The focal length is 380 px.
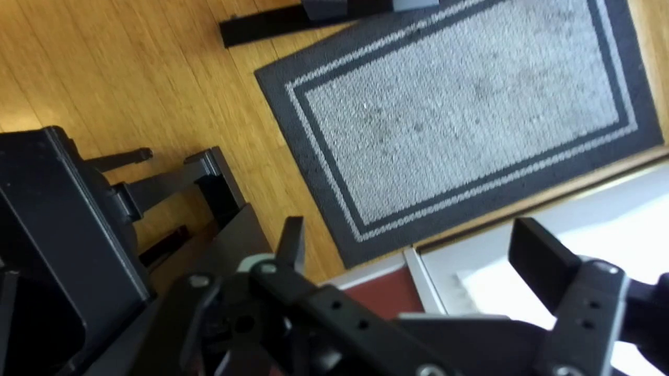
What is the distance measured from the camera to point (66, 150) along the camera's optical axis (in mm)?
607

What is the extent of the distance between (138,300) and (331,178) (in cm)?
74.2

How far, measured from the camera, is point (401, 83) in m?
1.207

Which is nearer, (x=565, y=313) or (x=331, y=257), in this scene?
(x=565, y=313)

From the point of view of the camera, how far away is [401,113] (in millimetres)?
1229

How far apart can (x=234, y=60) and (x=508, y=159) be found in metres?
0.939

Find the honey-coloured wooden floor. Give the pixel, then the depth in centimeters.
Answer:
(157, 68), 121.3 centimeters

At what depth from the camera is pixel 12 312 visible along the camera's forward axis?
51.0 cm

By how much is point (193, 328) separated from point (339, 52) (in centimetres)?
119.5

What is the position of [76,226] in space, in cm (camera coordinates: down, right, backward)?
(5.6, -40.1, -59.1)

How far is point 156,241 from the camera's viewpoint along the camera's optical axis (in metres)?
1.345

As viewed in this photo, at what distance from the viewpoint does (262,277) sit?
0.111 meters

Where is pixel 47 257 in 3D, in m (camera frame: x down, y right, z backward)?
(0.093, -0.400, -0.531)

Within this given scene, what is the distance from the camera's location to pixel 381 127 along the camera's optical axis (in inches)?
48.94

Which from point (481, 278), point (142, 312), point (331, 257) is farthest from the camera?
point (331, 257)

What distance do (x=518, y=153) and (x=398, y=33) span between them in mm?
551

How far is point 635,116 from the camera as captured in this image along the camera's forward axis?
48.17 inches

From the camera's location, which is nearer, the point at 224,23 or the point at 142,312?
the point at 142,312
